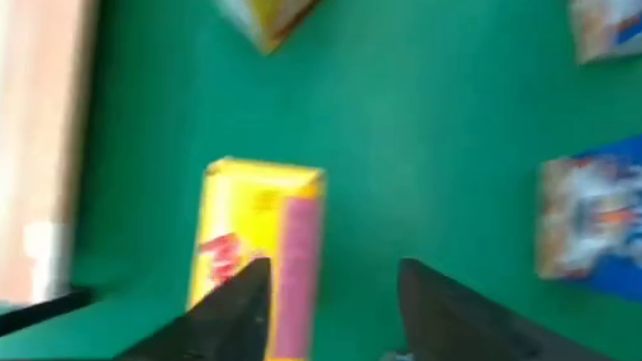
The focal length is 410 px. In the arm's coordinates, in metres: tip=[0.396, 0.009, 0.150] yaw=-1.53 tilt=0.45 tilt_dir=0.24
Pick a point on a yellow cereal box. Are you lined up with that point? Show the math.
Yellow cereal box: at (262, 198)
Spot straight below the gripper: (339, 256)
Error right in the image ≈ -0.024 m
Error up in the image ≈ 0.024 m
Image right, in the arm's axes = (cos(yaw), sin(yaw)) = (cos(-1.53), sin(-1.53)) = (0.041, -0.999)
Image up, in the arm's axes = (-sin(yaw), cos(yaw)) = (0.999, 0.041)
Move = error right × image right + error up × image up = -0.024 × (0.041, -0.999) + 0.024 × (0.999, 0.041) = (0.023, 0.025) m
New position = tip + move = (0.396, 0.009) + (0.023, 0.025) = (0.419, 0.034) m
Length of the move = √(0.023² + 0.025²) = 0.034 m
Lined up (within 0.02 m)? 0.034 ≥ 0.02, so no
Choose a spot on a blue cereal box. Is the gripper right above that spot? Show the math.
Blue cereal box: at (619, 191)
Spot straight below the gripper: (339, 256)
Error right in the image ≈ 0.131 m
Error up in the image ≈ 0.032 m
Image right, in the arm's axes = (cos(yaw), sin(yaw)) = (cos(-1.53), sin(-1.53)) = (0.041, -0.999)
Image up, in the arm's axes = (-sin(yaw), cos(yaw)) = (0.999, 0.041)
Move = error right × image right + error up × image up = 0.131 × (0.041, -0.999) + 0.032 × (0.999, 0.041) = (0.037, -0.130) m
New position = tip + move = (0.396, 0.009) + (0.037, -0.130) = (0.433, -0.121) m
Length of the move = √(0.037² + (-0.130)²) = 0.135 m
Lined up (within 0.02 m)? 0.135 ≥ 0.02, so no
